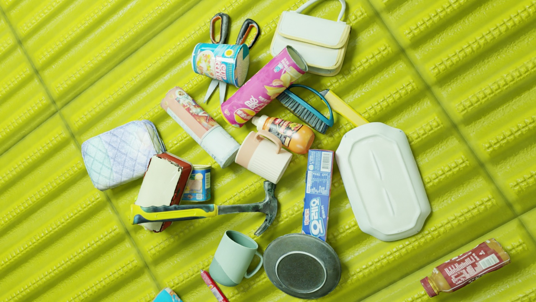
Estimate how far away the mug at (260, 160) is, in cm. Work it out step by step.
Opposite edges: (242, 141), (287, 166)
Actual size ≈ 11.5 cm
Size in the image = sqrt((287 - 242)^2 + (166 - 141)^2) = 51 px
Focal length ≈ 380 px
Distance from the camera = focal length * actual size / size in the image = 380 * 11.5 / 51 = 85.7 cm
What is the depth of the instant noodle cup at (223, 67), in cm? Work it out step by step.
Opposite edges: (191, 64), (249, 64)
Actual size ≈ 13.0 cm
Size in the image = 249 - 191 = 58 px
Distance from the camera = focal length * actual size / size in the image = 380 * 13.0 / 58 = 85.2 cm
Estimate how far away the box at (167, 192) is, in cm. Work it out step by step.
Opposite edges: (174, 154), (146, 229)
Actual size ≈ 17.9 cm
Size in the image = sqrt((174 - 146)^2 + (229 - 154)^2) = 80 px
Distance from the camera = focal length * actual size / size in the image = 380 * 17.9 / 80 = 85.0 cm
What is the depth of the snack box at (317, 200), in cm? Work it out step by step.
Opposite edges: (322, 149), (314, 236)
Actual size ≈ 19.4 cm
Size in the image = sqrt((322 - 314)^2 + (236 - 149)^2) = 87 px
Distance from the camera = focal length * actual size / size in the image = 380 * 19.4 / 87 = 84.7 cm
